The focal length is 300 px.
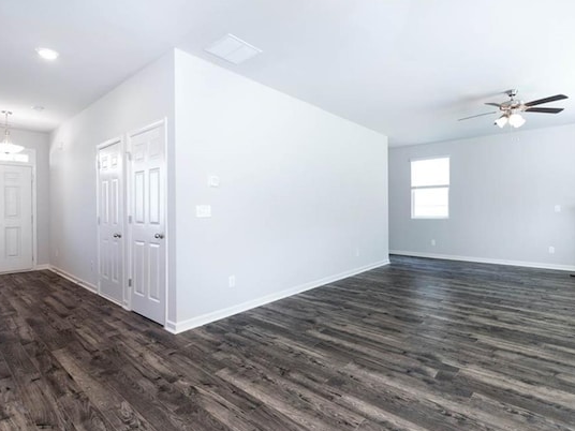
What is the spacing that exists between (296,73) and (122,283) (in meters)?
3.24

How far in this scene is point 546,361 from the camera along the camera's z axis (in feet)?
7.65

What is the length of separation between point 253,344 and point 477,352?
190 centimetres

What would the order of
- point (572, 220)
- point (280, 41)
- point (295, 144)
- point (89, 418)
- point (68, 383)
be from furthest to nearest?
point (572, 220) → point (295, 144) → point (280, 41) → point (68, 383) → point (89, 418)

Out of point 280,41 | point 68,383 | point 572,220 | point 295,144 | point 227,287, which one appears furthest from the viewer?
point 572,220

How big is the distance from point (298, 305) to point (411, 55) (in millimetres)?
3051

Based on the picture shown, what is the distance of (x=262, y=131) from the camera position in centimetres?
380

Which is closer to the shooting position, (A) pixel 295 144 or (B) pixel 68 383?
(B) pixel 68 383

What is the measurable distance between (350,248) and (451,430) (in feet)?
12.5

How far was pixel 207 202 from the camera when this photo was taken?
10.6ft

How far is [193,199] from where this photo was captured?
10.2 feet

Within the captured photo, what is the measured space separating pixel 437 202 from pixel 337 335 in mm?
5555

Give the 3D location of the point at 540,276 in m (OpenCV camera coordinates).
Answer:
(4.46, 1.07, 5.24)

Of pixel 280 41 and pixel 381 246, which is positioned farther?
pixel 381 246

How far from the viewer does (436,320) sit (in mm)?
3235

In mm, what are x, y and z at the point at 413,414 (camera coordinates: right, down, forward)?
(738, 1161, 1771)

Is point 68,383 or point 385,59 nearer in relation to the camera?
point 68,383

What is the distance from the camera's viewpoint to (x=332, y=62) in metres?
3.16

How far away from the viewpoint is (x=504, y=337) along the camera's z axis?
9.14ft

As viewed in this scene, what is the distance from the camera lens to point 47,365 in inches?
95.7

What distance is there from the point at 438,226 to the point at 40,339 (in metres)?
7.35

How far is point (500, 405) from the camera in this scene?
5.99 feet

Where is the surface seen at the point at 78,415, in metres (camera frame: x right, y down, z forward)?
(-1.21, 1.16, 1.83)
